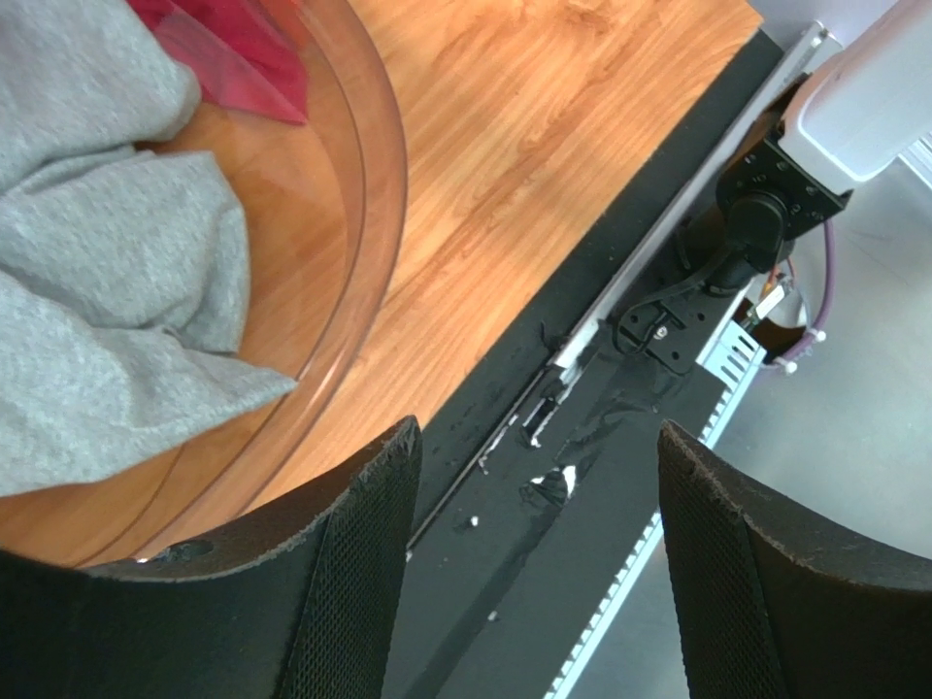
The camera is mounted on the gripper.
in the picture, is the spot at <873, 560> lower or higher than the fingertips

Lower.

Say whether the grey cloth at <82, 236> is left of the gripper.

Yes.

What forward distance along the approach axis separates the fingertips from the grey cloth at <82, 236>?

Approximately 12.2 centimeters.

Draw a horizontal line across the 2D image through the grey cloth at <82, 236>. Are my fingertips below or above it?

Below.

